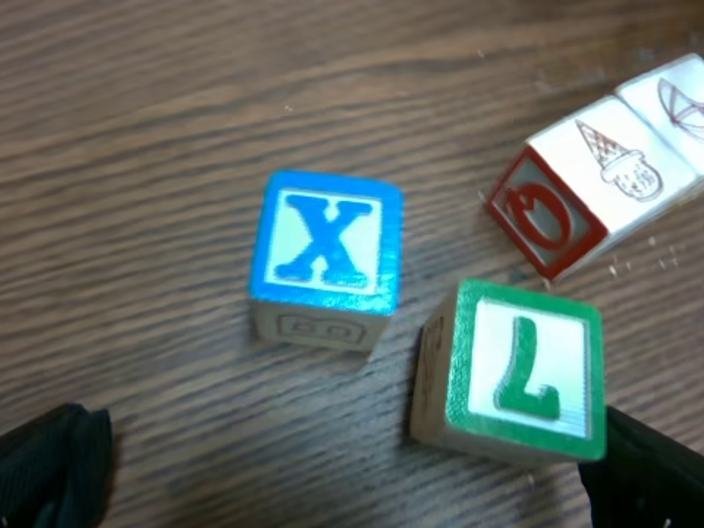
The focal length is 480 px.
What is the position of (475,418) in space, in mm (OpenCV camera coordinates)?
(22, 28, 87)

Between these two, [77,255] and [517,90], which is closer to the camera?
[77,255]

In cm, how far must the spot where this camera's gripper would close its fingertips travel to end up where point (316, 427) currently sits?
1.7

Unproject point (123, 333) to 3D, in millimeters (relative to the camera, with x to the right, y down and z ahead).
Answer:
(-57, 17, 115)

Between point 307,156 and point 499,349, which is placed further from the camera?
point 307,156

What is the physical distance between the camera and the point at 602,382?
91 millimetres

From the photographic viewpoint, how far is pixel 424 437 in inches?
4.07

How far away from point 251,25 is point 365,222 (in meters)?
0.10

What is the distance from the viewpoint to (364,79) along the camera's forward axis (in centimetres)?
15.7

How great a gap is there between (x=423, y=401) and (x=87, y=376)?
0.260 feet

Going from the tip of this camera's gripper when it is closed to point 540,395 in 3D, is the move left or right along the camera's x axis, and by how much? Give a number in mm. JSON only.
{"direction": "right", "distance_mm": 41}

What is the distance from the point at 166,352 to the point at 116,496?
33mm

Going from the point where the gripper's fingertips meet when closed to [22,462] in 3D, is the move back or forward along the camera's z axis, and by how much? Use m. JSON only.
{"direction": "back", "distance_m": 0.024}

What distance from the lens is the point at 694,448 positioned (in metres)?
0.12

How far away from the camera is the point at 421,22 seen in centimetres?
17.1

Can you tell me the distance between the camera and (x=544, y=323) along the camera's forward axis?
0.10 meters

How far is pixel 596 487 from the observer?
9.2cm

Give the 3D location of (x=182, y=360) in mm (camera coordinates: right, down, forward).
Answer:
(-42, 24, 115)

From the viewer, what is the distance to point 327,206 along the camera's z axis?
10.1 centimetres

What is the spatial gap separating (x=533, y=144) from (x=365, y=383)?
70 mm

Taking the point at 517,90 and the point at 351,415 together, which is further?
the point at 517,90

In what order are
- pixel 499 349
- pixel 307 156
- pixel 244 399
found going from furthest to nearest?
pixel 307 156
pixel 244 399
pixel 499 349

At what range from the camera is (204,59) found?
6.08 inches

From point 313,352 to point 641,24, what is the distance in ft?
0.57

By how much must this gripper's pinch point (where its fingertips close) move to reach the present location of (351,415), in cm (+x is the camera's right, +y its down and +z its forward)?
(0.6, 0.2, 1.8)

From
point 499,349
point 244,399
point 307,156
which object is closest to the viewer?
point 499,349

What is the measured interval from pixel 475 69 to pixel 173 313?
0.13 meters
